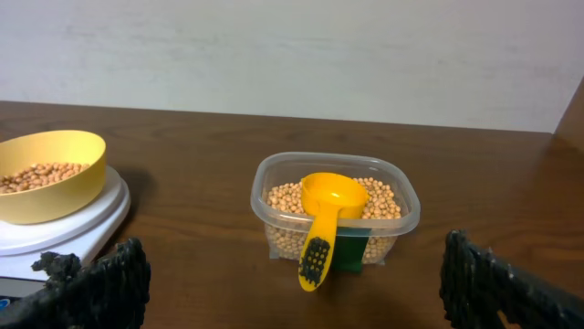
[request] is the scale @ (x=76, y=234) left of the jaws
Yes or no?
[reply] yes
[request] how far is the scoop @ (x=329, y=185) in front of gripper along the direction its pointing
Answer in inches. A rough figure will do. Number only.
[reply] 8
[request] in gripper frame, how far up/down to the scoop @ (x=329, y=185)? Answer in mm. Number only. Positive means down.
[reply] 82
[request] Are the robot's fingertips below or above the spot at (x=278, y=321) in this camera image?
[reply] above
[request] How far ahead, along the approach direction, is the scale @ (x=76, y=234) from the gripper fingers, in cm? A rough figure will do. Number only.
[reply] 15
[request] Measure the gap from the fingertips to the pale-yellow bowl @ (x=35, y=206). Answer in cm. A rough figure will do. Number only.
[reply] 27
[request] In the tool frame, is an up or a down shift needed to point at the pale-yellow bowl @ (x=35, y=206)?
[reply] down
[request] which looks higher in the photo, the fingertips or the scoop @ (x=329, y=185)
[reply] the scoop @ (x=329, y=185)
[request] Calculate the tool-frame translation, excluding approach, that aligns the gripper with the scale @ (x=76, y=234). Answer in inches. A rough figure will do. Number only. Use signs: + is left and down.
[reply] (8, 4)
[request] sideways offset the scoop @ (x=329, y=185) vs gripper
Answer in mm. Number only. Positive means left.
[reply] -42
